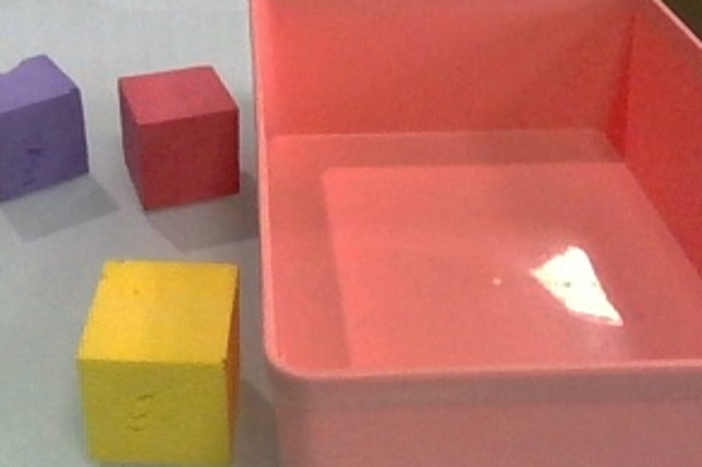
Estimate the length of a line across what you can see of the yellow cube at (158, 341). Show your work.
True span ≈ 8.6 cm
Edges: (154, 466), (161, 262)
Span in the image = √((161 − 154)² + (466 − 262)²) = 204 px
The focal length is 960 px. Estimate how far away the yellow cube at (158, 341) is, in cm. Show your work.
Depth = focal length × true span / span in the image = 960 × 8.6 / 204 = 40.5 cm
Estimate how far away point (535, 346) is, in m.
0.46
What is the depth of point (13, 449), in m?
0.42
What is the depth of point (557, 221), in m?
0.55
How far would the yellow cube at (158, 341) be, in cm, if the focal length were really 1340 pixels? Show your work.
Depth = focal length × true span / span in the image = 1340 × 8.6 / 204 = 56.5 cm
